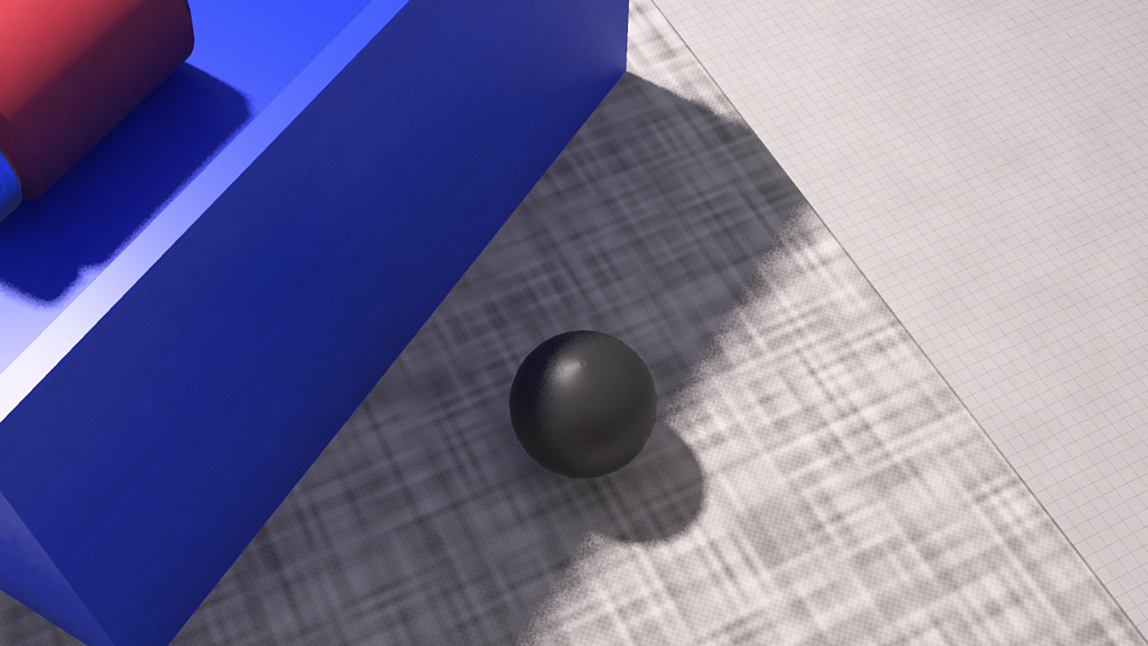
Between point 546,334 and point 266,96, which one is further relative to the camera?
point 266,96

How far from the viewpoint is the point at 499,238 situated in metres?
0.435

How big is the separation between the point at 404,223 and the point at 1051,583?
0.667 feet

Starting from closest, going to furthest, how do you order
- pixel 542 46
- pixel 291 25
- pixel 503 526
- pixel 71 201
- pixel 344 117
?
pixel 344 117, pixel 503 526, pixel 542 46, pixel 71 201, pixel 291 25

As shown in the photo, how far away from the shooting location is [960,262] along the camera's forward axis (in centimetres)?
120.1

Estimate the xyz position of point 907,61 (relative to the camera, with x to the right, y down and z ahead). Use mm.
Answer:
(335, -263, 1347)

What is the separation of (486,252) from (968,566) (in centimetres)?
17.5

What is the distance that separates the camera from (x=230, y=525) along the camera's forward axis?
0.358 meters

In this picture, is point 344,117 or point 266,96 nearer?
point 344,117

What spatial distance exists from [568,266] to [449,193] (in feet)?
0.179

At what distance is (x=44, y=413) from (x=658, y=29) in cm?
29.1

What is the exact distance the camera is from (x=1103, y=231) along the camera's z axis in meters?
1.221

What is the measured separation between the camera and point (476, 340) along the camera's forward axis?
0.412 metres

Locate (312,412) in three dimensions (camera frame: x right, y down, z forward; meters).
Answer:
(-0.073, 0.025, 0.372)

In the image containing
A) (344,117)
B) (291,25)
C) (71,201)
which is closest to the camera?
(344,117)

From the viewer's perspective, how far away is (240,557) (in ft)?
1.214

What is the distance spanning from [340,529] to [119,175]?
0.155 m

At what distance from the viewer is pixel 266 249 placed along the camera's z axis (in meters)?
0.315

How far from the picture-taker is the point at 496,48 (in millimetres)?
378

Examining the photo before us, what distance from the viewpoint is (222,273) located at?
0.991 ft

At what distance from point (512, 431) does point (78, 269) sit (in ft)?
0.493

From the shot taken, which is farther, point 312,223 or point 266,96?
point 266,96

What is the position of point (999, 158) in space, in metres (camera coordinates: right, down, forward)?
(0.404, -0.156, 1.273)
